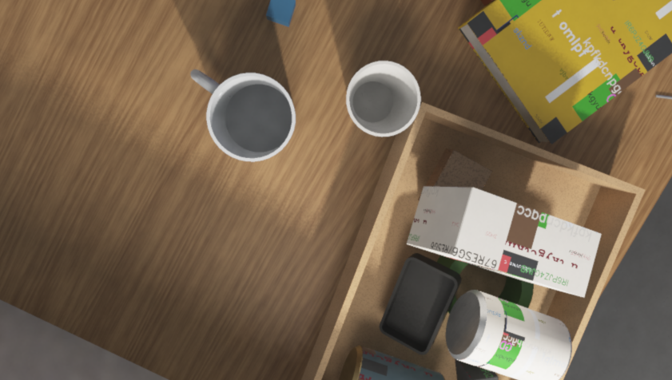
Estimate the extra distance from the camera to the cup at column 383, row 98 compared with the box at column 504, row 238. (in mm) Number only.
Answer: 135
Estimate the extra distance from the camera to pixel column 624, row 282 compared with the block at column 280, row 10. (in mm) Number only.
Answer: 432
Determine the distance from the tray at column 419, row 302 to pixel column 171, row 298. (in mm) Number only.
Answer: 288
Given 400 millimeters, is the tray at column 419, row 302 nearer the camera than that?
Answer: No
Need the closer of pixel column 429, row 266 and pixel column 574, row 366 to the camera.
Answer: pixel column 429, row 266
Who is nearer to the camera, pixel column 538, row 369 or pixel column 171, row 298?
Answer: pixel column 538, row 369
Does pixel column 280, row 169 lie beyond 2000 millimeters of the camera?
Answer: No
